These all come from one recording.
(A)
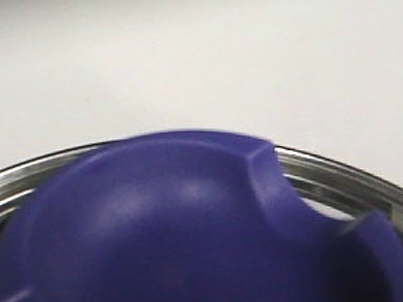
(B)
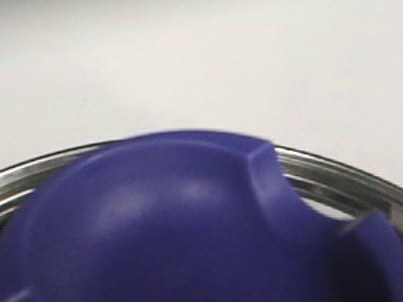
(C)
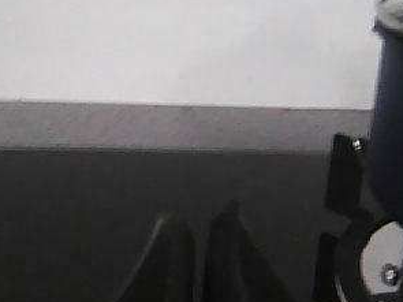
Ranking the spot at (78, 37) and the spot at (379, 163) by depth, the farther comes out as the spot at (78, 37).
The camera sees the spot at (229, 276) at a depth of 9.3 centimetres.
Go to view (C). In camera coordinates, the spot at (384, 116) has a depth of 29.9 centimetres.
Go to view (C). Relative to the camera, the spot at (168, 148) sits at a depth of 49.4 centimetres.
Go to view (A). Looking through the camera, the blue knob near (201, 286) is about 11.2 centimetres away.
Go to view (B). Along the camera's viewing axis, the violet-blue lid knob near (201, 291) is 11.1 centimetres out.
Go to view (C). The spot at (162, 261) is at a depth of 9.5 centimetres.
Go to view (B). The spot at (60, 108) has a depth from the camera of 36.5 centimetres.
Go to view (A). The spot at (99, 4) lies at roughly 35.1 centimetres from the camera.
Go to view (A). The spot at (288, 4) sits 41.6 centimetres from the camera.
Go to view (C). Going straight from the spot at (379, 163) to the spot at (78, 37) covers 30.5 centimetres.
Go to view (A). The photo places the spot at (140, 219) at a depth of 11.7 centimetres.
